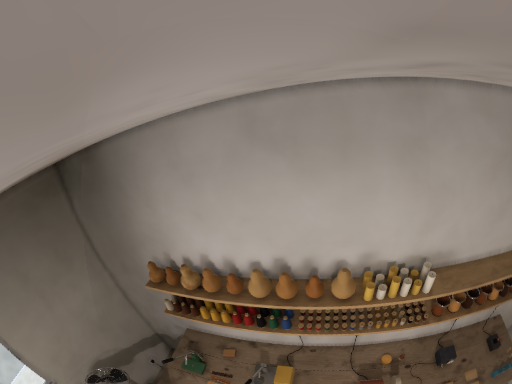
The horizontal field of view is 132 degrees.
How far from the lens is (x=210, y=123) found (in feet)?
2.708

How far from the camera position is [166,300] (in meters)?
1.302

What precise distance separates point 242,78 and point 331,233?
2.748 feet

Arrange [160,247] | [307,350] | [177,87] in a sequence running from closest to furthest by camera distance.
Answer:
[177,87] < [160,247] < [307,350]

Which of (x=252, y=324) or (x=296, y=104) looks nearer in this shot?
(x=296, y=104)

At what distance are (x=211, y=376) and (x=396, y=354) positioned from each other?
1.391 metres

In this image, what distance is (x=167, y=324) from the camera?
1.849 m

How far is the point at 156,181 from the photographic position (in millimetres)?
1024

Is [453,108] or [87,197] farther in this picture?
[87,197]

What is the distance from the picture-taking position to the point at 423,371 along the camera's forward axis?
864 mm

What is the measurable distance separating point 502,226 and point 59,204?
293.3cm

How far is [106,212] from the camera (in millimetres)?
1270

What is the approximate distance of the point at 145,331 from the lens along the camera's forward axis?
6.361 ft

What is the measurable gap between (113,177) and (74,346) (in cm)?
155.7

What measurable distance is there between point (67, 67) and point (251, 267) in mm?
1167

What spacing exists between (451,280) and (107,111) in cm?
133.0

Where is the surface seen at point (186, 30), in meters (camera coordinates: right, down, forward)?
(-0.018, -0.042, 0.045)

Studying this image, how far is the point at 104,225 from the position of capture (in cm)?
134.9

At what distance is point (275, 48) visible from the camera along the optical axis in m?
0.090

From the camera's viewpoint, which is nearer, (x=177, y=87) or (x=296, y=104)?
(x=177, y=87)

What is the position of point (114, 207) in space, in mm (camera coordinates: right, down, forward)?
(-900, 99, 1217)

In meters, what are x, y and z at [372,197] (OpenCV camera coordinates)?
(0.458, 0.022, 0.793)

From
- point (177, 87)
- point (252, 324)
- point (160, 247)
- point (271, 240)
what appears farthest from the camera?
point (160, 247)
